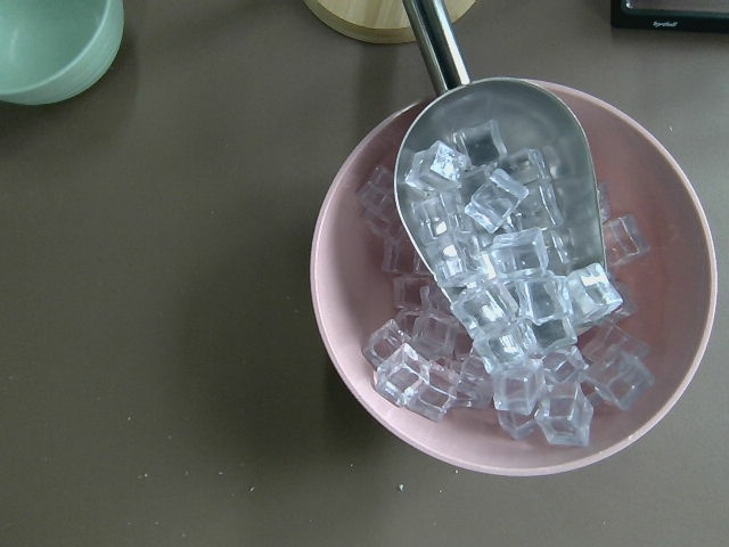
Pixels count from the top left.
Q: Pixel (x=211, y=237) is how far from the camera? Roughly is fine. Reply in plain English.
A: About 37 centimetres from the camera.
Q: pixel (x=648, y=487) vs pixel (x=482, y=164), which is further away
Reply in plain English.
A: Pixel (x=648, y=487).
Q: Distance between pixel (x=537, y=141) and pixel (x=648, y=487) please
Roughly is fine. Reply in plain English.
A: Looks like 23 centimetres.
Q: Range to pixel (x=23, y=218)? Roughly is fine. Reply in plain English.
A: Close to 38 centimetres.
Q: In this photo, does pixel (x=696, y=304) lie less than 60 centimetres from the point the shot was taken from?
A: yes
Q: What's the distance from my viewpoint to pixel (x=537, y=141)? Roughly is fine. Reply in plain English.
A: Roughly 27 centimetres from the viewpoint.
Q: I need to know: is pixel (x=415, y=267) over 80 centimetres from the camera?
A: no
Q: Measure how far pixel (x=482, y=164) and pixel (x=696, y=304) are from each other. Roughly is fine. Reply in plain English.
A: I get 13 centimetres.
